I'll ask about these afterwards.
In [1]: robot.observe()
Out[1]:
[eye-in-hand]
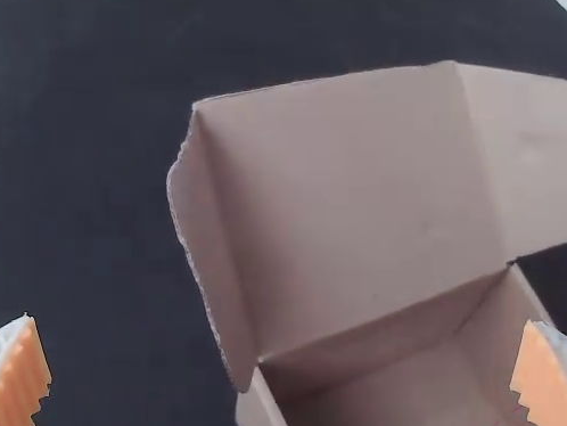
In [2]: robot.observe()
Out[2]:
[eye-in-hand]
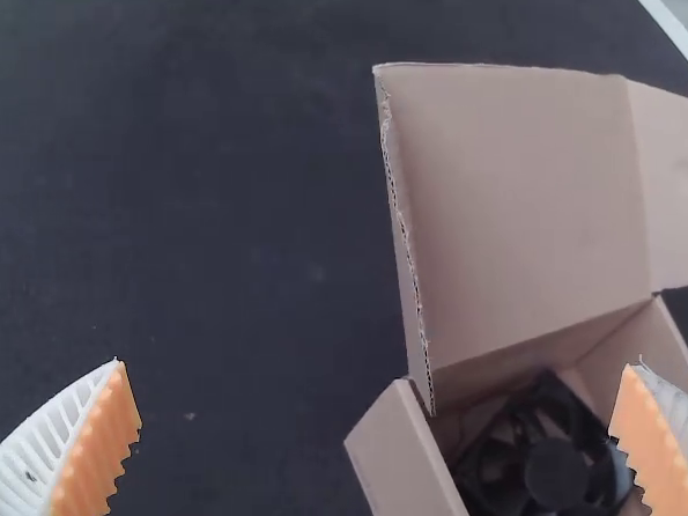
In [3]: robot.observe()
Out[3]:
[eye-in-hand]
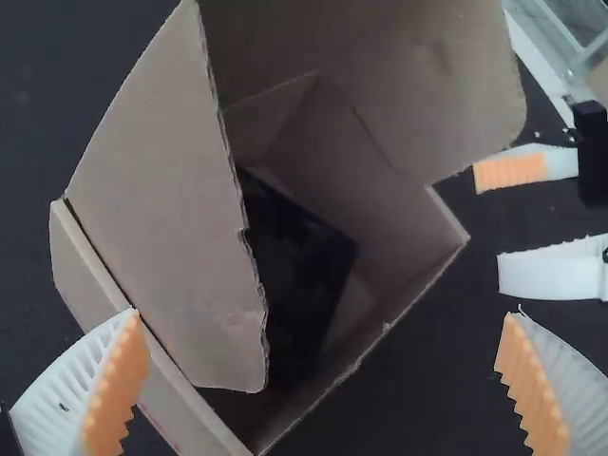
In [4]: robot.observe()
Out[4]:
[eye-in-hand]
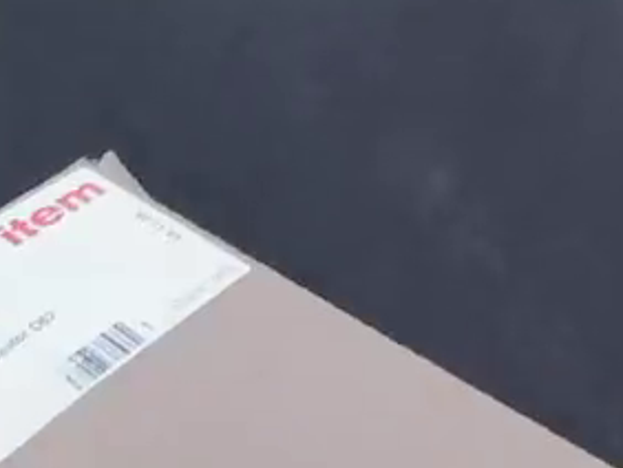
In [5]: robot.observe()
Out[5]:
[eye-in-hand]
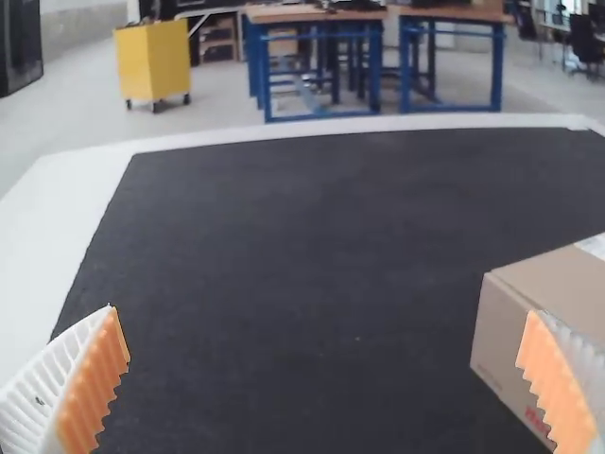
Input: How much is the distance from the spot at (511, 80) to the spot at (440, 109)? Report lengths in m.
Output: approx 2.792 metres
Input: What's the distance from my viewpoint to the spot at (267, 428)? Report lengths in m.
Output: Its depth is about 0.341 metres.
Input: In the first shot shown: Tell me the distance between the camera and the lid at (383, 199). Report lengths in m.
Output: Looks like 0.322 metres.
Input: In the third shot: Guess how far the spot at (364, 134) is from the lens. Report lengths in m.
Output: It's 0.285 metres away.
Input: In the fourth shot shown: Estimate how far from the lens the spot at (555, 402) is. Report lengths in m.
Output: 0.408 metres from the camera.
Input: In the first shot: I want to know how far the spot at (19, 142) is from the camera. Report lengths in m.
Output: Roughly 0.473 metres from the viewpoint.
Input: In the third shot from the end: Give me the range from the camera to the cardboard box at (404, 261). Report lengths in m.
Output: I'd say 0.317 metres.
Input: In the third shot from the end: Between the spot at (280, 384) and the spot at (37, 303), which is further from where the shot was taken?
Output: The spot at (280, 384).
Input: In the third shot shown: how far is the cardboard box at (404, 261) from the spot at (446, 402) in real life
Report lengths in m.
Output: About 0.110 metres apart.
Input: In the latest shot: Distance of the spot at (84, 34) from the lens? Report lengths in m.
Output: 7.421 metres or so.
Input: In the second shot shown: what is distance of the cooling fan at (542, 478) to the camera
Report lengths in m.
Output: Its depth is about 0.311 metres.
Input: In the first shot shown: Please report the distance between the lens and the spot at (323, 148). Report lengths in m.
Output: About 0.312 metres from the camera.
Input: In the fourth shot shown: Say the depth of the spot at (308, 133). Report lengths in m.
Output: The depth is 0.419 metres.
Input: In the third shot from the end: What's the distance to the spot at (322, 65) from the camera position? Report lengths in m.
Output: Roughly 0.272 metres.
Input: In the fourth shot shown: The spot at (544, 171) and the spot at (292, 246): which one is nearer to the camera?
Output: The spot at (292, 246), it seems.
